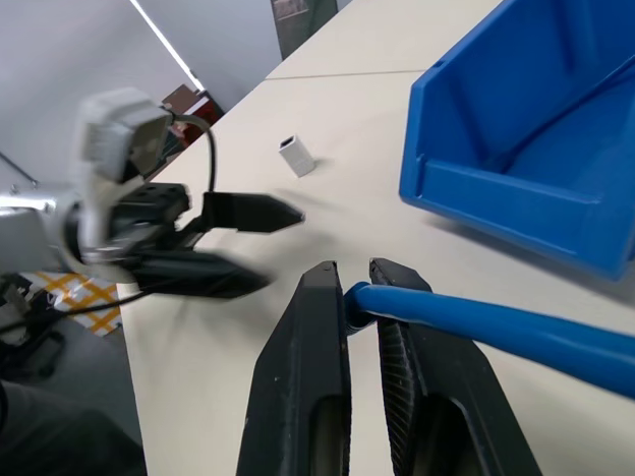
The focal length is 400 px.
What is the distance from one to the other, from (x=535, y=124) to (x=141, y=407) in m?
0.32

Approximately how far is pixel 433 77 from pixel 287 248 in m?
0.16

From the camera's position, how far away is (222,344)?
0.28 m

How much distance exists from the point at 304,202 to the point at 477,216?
180 mm

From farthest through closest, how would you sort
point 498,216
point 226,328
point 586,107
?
point 226,328 → point 586,107 → point 498,216

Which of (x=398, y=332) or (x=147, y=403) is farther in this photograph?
(x=147, y=403)

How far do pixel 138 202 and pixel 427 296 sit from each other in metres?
0.21

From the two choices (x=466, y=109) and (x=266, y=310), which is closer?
(x=466, y=109)

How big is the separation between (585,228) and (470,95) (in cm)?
10.4

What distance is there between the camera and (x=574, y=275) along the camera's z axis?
17.9cm

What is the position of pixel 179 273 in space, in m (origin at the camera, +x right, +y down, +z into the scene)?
(-0.076, 0.019, 0.220)

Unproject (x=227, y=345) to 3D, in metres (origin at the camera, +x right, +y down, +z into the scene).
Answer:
(-0.062, 0.074, 0.275)

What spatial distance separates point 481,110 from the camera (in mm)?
223

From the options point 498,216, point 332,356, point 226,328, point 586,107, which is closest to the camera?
point 332,356

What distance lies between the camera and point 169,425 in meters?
0.25

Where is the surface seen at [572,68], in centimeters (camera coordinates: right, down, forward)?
(15.1, -10.0, 23.5)

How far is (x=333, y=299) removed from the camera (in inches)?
2.96

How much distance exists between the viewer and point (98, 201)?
0.22 m

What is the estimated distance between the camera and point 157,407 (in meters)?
0.27

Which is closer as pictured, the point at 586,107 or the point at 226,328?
the point at 586,107

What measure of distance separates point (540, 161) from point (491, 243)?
0.194 feet

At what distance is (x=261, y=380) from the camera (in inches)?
2.53

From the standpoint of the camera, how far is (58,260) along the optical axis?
9.85 inches
